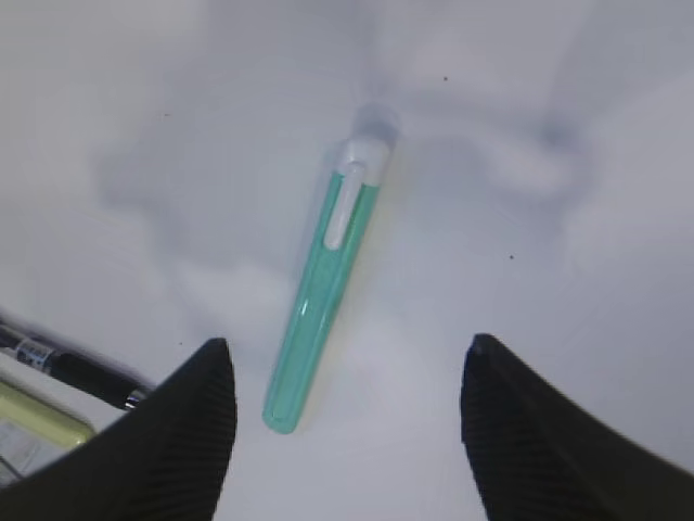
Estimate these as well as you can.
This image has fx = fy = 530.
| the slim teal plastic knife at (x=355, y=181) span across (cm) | 1.5 |
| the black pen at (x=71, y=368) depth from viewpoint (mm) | 235 |
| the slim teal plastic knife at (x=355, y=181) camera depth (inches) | 6.4 |
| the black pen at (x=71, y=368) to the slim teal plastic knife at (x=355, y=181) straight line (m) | 0.162 |
